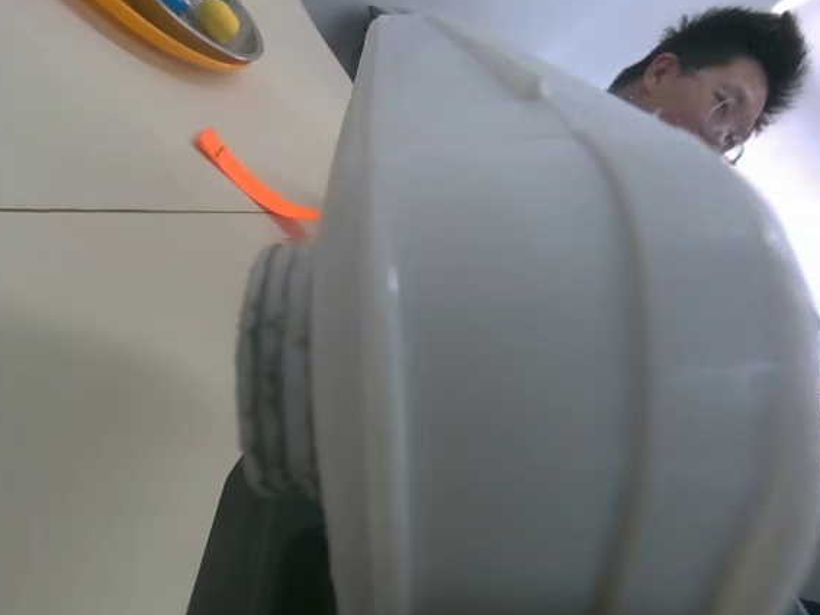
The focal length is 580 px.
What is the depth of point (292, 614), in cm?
6.2
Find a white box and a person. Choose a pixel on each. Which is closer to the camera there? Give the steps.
White box: pixel (536, 353), depth ~ 5.1 cm
Person: pixel (694, 70), depth ~ 85.1 cm
Depths: 5.1 < 85.1
Closer: white box
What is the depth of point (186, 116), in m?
0.387
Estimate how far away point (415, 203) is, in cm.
5.4
